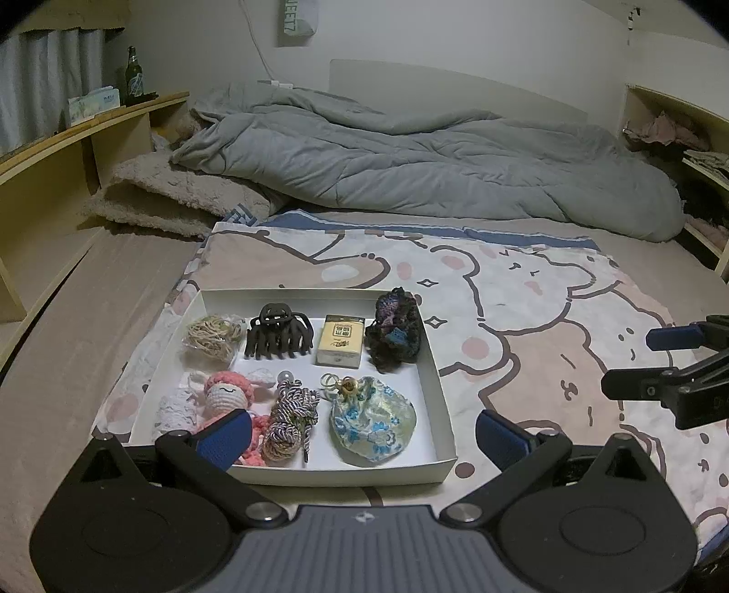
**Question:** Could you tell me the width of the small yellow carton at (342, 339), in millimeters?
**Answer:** It measures about 55 mm.

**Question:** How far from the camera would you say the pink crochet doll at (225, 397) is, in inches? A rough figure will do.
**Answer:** Looks like 13 in.

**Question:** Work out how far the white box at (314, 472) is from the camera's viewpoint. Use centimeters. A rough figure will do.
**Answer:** Around 28 cm.

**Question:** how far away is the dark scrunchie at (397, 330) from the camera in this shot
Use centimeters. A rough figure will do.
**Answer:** Depth: 41 cm.

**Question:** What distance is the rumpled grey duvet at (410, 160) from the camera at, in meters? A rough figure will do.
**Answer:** Close to 0.85 m.

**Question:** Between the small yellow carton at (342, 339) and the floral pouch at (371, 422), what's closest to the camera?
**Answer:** The floral pouch is nearer the lens.

